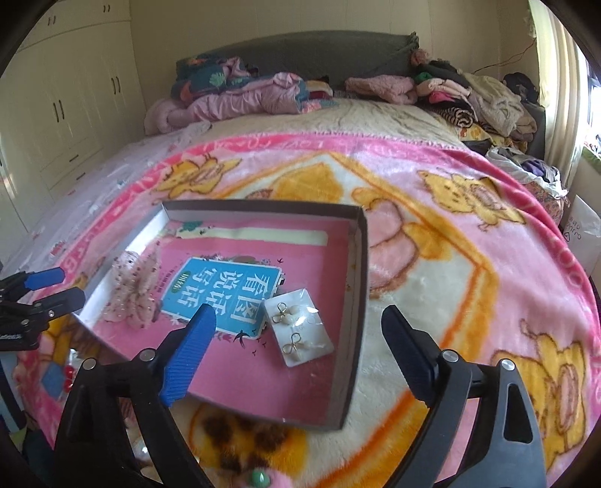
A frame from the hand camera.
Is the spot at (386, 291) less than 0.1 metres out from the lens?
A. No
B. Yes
A. No
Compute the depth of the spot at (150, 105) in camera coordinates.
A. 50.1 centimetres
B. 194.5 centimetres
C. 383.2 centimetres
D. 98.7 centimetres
B. 194.5 centimetres
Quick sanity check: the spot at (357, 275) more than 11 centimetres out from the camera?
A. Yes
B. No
A. Yes
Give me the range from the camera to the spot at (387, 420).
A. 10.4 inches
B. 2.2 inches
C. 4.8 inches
C. 4.8 inches
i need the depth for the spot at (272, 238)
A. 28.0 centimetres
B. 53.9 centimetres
A. 28.0 centimetres
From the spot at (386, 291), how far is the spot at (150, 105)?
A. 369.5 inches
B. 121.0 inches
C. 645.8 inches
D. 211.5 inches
B. 121.0 inches
